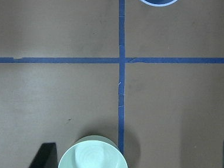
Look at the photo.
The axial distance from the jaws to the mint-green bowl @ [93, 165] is 12.9 in.
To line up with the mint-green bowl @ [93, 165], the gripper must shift left.
